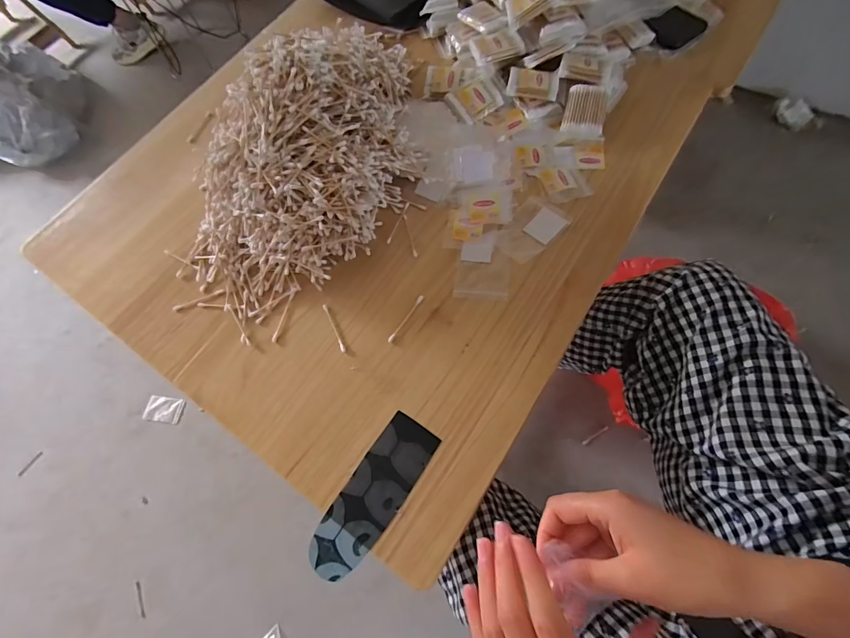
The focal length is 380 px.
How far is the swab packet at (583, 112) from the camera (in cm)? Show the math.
Endpoints: (583, 84), (583, 140)
Actual size ≈ 8.1 cm
Size in pixels = 140 − 84 = 56 px
Depth = focal length × actual size ÷ size in pixels = 380 × 8.1 ÷ 56 = 55.0 cm
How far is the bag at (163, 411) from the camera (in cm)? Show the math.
Endpoints: (145, 407), (183, 412)
Actual size ≈ 10.1 cm
Size in pixels = √((183 − 145)² + (412 − 407)²) = 38 px
Depth = focal length × actual size ÷ size in pixels = 380 × 10.1 ÷ 38 = 101.0 cm
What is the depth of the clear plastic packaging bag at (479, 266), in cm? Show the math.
Endpoints: (493, 230), (492, 300)
Actual size ≈ 8.9 cm
Size in pixels = √((493 − 492)² + (300 − 230)²) = 70 px
Depth = focal length × actual size ÷ size in pixels = 380 × 8.9 ÷ 70 = 48.3 cm
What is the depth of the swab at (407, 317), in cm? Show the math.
Endpoints: (422, 295), (388, 343)
Actual size ≈ 7.2 cm
Size in pixels = √((422 − 388)² + (343 − 295)²) = 59 px
Depth = focal length × actual size ÷ size in pixels = 380 × 7.2 ÷ 59 = 46.4 cm
